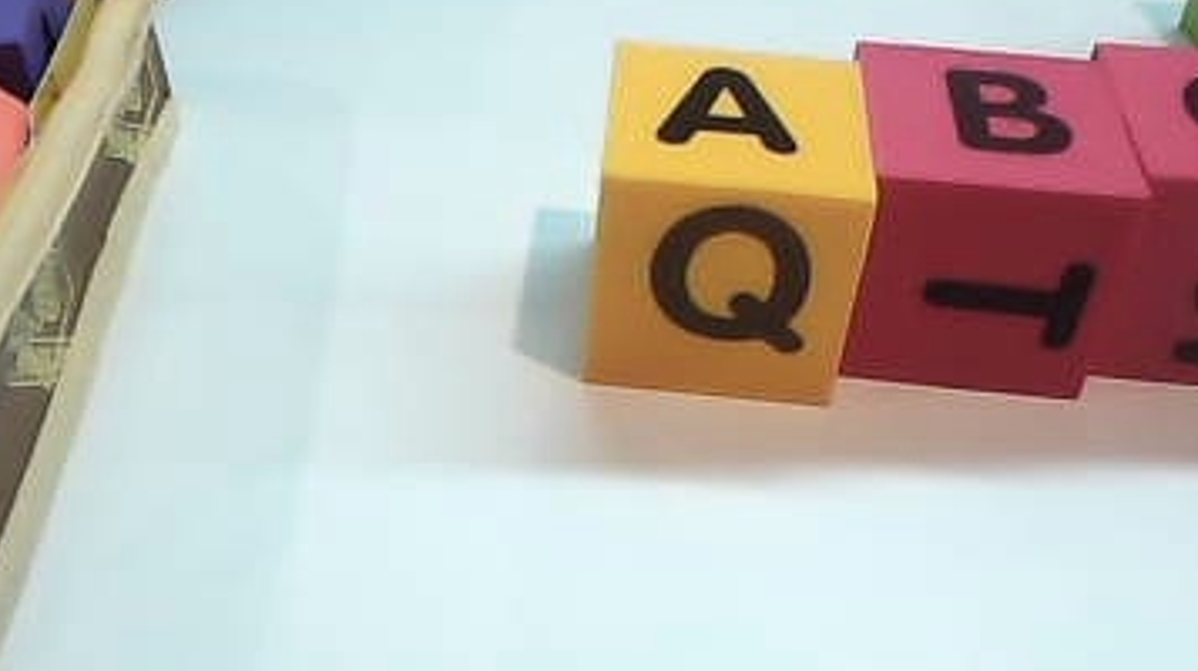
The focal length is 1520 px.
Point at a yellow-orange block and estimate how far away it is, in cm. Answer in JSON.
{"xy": [739, 192], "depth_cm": 27.3}
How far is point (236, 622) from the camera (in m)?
0.253
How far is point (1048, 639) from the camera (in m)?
0.261
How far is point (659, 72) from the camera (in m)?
0.302
